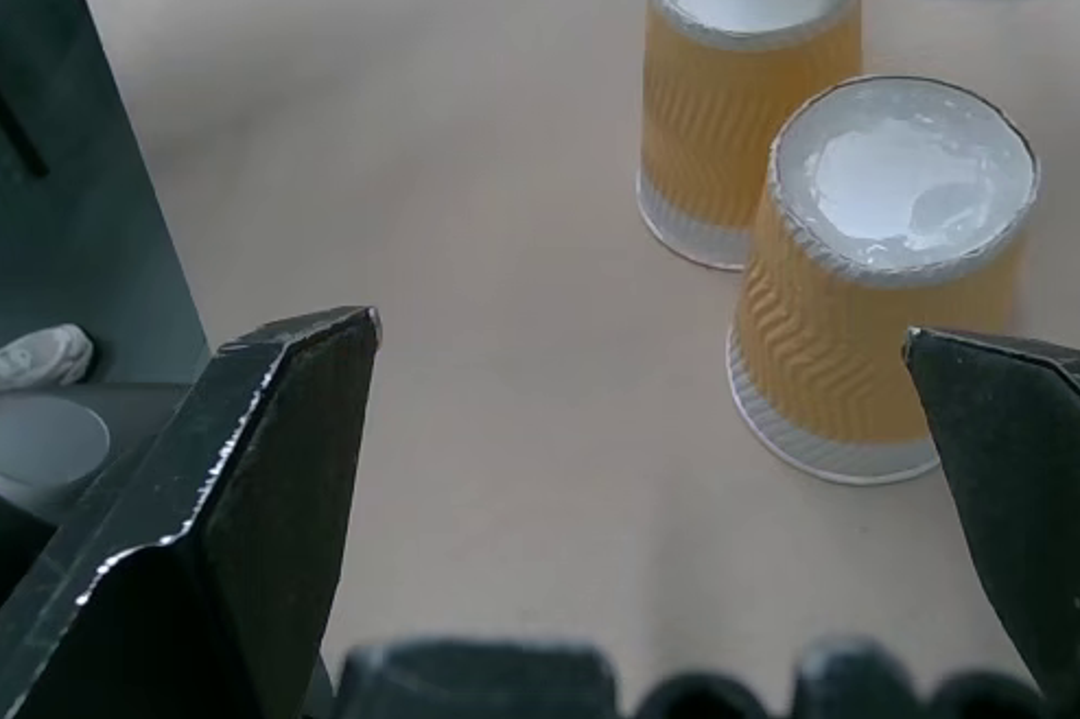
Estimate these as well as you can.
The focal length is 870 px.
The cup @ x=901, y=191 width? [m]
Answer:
Approximately 0.054 m.
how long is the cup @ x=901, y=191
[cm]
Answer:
Around 10.0 cm, longest side.
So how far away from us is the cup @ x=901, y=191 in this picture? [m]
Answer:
I'd estimate 0.170 m.
